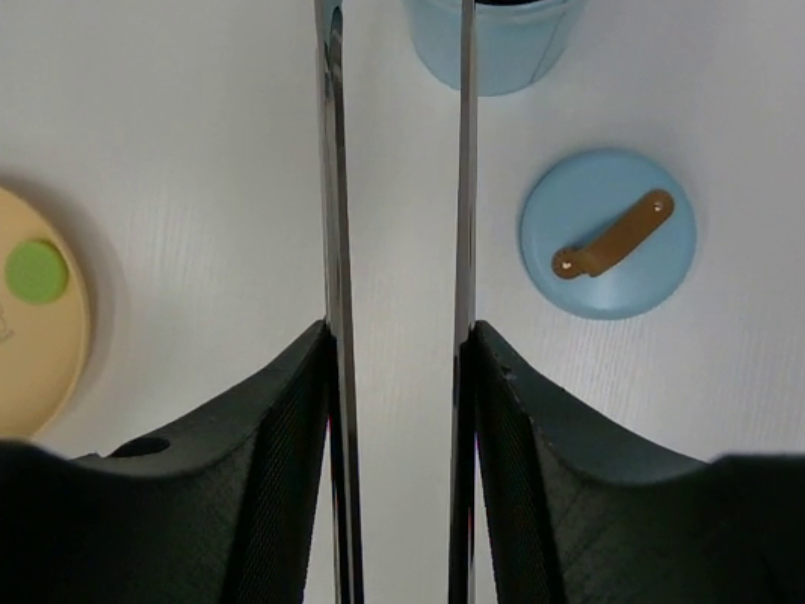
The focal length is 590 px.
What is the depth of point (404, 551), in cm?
40.4
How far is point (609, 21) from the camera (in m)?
0.381
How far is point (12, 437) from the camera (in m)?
0.414
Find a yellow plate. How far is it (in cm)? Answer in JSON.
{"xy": [9, 358], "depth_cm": 42.2}
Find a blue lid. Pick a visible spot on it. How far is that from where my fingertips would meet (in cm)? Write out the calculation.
Where the fingertips would meet: at (399, 327), depth ≈ 14.9 cm
Blue lid: at (597, 184), depth ≈ 36.7 cm
Ahead = object depth - fingertip depth = 36.7 - 14.9 = 21.8 cm
Right of the fingertips ≈ 11.7 cm
Down from the fingertips ≈ -5.8 cm
Straight-line distance = √(ahead² + right² + down²) = √(21.8² + 11.7² + (-5.8)²) = 25.4 cm
